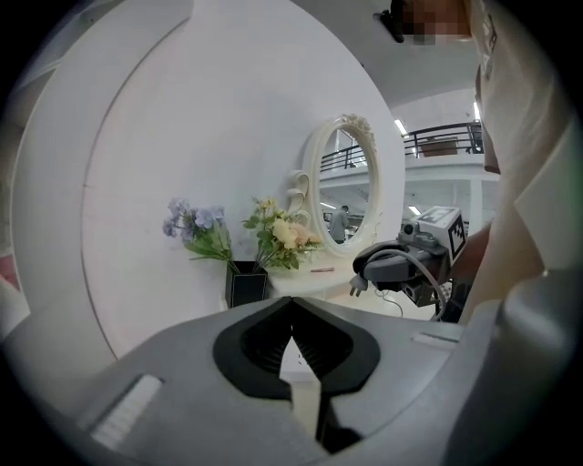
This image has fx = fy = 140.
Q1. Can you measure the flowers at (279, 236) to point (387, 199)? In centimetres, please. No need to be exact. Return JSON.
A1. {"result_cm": 96}

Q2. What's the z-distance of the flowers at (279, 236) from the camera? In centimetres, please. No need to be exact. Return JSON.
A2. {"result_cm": 34}

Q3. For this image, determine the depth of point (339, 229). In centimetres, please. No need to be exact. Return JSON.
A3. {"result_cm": 65}

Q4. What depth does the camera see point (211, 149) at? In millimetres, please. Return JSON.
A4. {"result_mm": 335}

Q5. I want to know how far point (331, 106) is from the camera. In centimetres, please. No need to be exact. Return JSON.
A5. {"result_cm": 52}

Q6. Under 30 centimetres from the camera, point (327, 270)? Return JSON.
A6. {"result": false}

